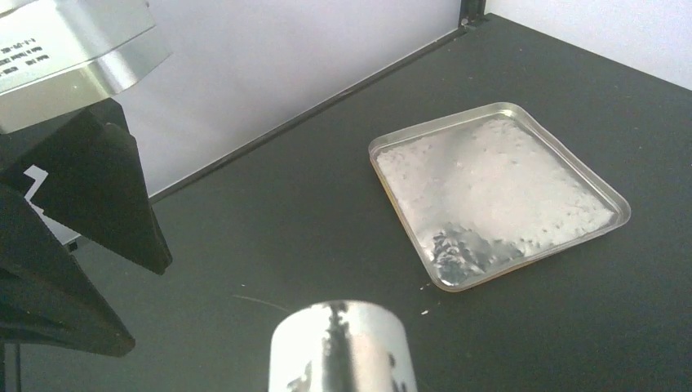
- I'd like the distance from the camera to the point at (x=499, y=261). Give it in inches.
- 11.7 in
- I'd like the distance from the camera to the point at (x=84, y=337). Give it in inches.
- 5.7 in
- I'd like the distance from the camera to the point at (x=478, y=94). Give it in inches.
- 17.4 in
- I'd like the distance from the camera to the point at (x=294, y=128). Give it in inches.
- 17.8 in
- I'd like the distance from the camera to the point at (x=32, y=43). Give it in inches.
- 3.3 in
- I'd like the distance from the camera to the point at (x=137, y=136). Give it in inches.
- 16.2 in
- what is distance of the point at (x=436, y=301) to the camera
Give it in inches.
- 11.4 in
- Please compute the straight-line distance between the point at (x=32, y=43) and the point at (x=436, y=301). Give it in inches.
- 11.1 in
